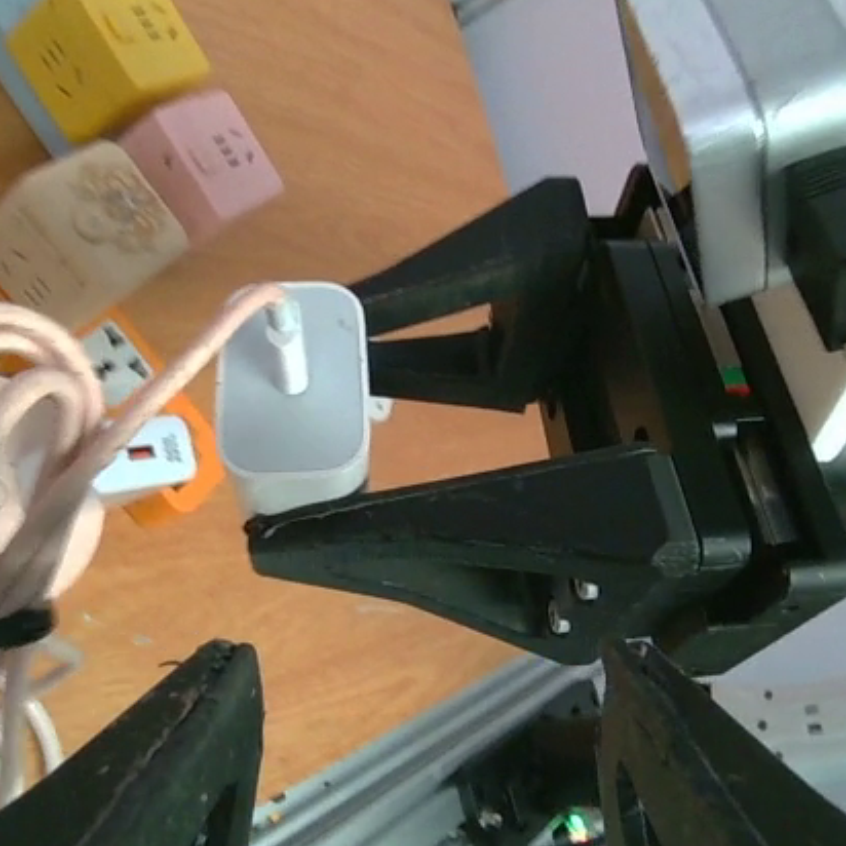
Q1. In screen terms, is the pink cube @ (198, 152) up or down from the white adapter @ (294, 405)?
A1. up

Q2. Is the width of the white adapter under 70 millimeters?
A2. yes

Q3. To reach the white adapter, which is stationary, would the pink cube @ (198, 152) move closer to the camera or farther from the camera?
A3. closer

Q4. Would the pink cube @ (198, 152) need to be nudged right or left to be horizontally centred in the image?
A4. right

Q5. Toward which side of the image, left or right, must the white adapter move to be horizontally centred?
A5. right

